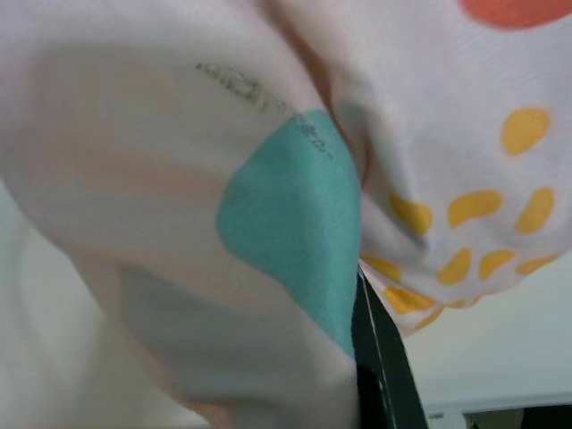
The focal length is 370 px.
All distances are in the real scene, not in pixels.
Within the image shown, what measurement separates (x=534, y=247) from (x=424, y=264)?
1.14 inches

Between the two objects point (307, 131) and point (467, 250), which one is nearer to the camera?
point (307, 131)

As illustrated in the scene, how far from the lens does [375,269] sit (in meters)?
0.094

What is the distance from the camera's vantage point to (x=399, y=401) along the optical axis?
6.2 cm

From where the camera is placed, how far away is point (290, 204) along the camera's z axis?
0.213ft

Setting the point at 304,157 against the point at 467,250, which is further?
the point at 467,250

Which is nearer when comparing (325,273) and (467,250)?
(325,273)

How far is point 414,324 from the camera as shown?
10.3 centimetres

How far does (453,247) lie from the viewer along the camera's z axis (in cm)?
9.1

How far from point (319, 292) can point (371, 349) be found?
1.5 cm

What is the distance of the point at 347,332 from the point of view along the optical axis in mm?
64

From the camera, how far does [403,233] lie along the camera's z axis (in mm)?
91

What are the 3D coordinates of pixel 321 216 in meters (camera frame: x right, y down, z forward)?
(0.006, 0.000, 0.063)

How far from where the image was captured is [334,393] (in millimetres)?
68

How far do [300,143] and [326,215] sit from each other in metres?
0.014

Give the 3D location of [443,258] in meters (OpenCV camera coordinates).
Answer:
(0.039, 0.011, 0.092)

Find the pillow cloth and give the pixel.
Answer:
[268,197]
